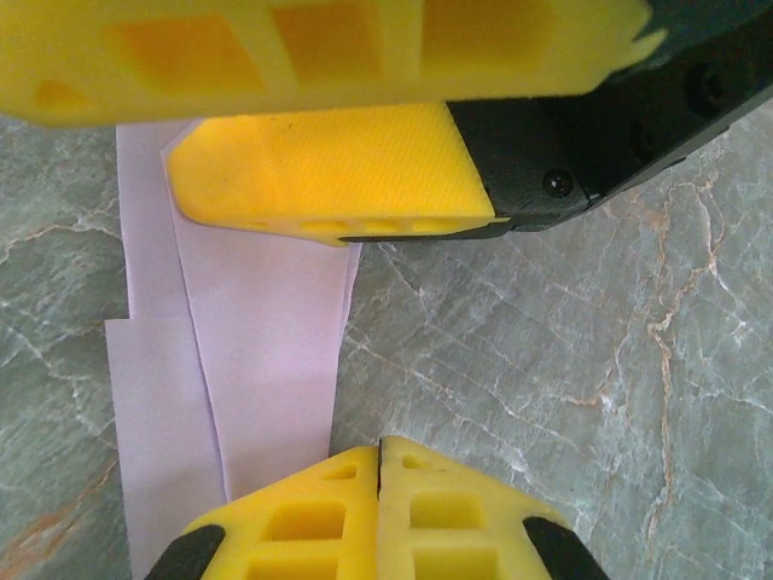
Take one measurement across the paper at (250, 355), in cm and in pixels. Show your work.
True size: about 4.4 cm
Opposite edges: (109, 347), (336, 360)
Size in the image = sqrt((336 - 109)^2 + (360 - 347)^2) = 227 px
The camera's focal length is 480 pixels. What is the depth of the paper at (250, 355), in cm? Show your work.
Distance = focal length * true size / size in the image = 480 * 4.4 / 227 = 9.3 cm
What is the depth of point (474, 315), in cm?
12.2
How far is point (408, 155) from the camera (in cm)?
9.0
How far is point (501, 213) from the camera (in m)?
0.090
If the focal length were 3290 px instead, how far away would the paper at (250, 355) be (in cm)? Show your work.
Distance = focal length * true size / size in the image = 3290 * 4.4 / 227 = 63.8 cm
